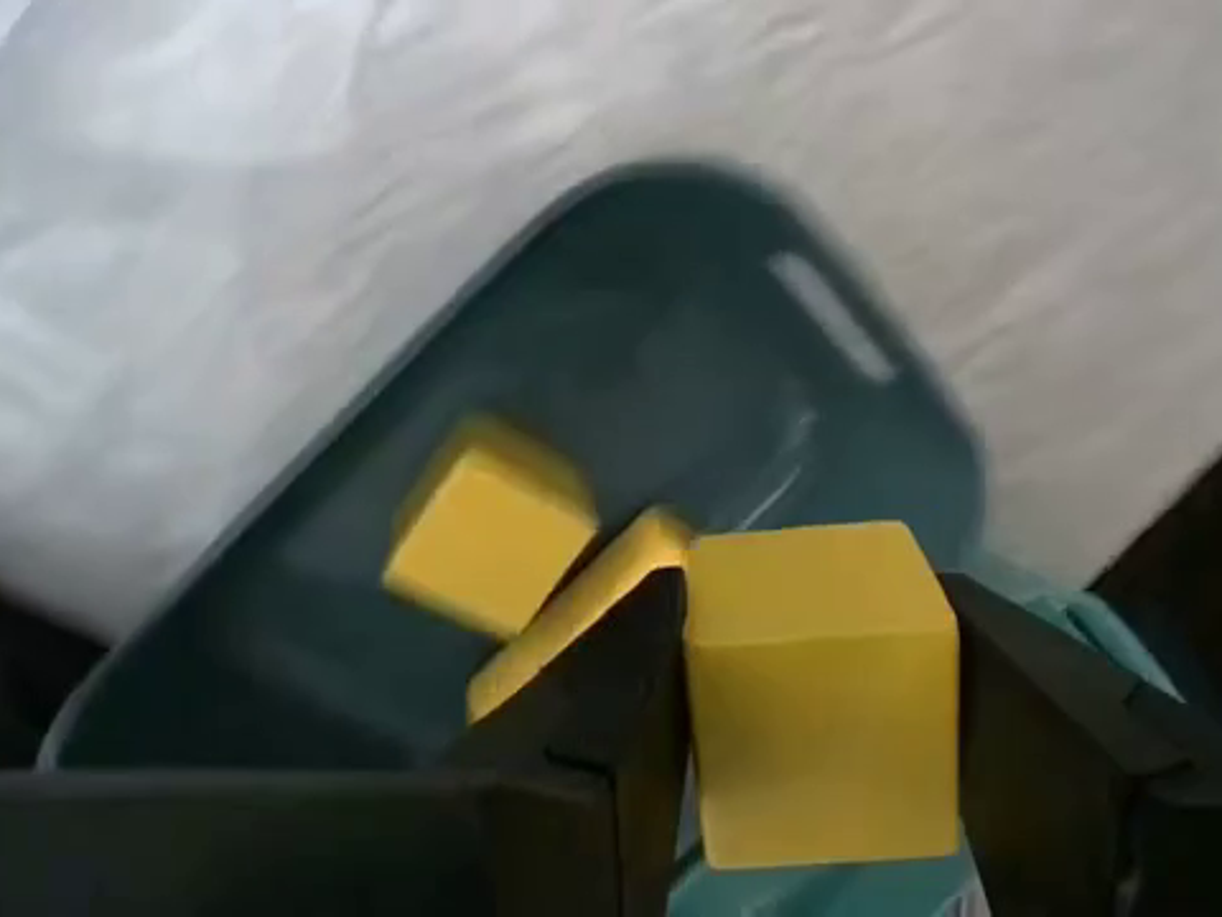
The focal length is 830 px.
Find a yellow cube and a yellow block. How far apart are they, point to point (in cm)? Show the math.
Yellow cube: at (500, 520), depth ≈ 15.9 cm
Yellow block: at (821, 645), depth ≈ 8.3 cm
Offset in the image plane ≈ 5.2 cm
Depth offset = 15.9 − 8.3 = 7.6 cm
Distance = √(offset in the image plane² + depth offset²) = √(5.2² + 7.6²) = 9.2 cm
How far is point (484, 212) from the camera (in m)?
0.170
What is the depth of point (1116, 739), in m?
0.063
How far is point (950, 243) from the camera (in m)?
0.201
